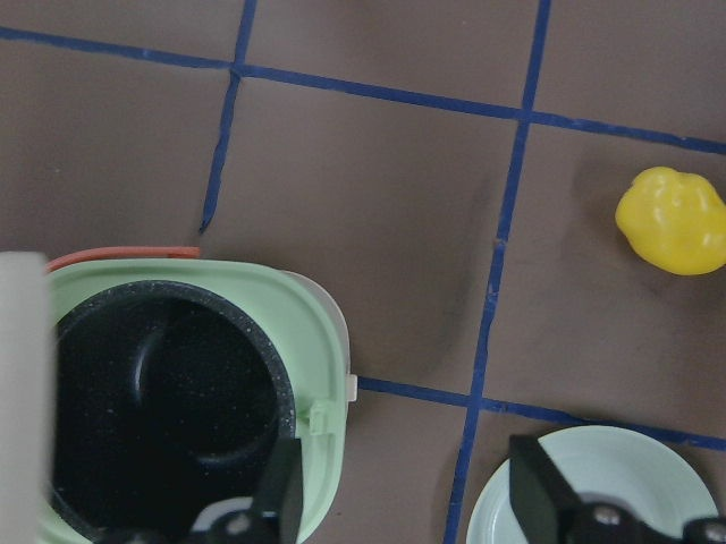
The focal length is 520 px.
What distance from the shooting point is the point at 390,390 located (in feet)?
1.430

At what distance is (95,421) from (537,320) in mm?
331

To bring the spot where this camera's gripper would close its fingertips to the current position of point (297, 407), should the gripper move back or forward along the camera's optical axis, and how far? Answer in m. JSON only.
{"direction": "forward", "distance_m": 0.095}

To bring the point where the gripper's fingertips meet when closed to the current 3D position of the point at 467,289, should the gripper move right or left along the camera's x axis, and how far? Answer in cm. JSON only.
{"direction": "right", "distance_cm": 7.1}

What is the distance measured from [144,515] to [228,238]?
8.63 inches

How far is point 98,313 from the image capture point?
0.890ft

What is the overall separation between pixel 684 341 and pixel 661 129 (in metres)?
0.176

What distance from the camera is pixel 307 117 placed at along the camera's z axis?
441mm

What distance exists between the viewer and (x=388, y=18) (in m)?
0.440

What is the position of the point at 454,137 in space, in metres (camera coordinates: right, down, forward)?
(0.070, -0.109, 0.437)

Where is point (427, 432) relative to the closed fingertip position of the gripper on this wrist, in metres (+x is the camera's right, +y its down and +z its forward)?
(0.037, 0.076, 0.275)

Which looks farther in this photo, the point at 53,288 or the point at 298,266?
the point at 298,266

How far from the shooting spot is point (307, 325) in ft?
0.853

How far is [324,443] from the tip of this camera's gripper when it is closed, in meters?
0.110

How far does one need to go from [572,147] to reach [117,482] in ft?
1.343

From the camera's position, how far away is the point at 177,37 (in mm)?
444

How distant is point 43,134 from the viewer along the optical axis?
444 mm

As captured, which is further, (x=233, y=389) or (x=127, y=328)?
(x=233, y=389)

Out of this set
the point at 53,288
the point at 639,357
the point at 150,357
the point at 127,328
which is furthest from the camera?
the point at 639,357

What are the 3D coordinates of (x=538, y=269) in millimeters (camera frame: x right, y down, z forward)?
(139, 1, 434)

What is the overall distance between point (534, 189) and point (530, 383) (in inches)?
6.33

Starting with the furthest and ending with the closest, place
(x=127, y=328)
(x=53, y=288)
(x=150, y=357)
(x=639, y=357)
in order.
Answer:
1. (x=639, y=357)
2. (x=150, y=357)
3. (x=127, y=328)
4. (x=53, y=288)

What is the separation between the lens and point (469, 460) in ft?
1.422

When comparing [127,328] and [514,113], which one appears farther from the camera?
[514,113]

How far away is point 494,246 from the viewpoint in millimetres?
435

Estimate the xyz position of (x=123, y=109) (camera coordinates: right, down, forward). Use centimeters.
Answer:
(-20.9, -13.5, 44.4)

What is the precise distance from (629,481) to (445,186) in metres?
0.281
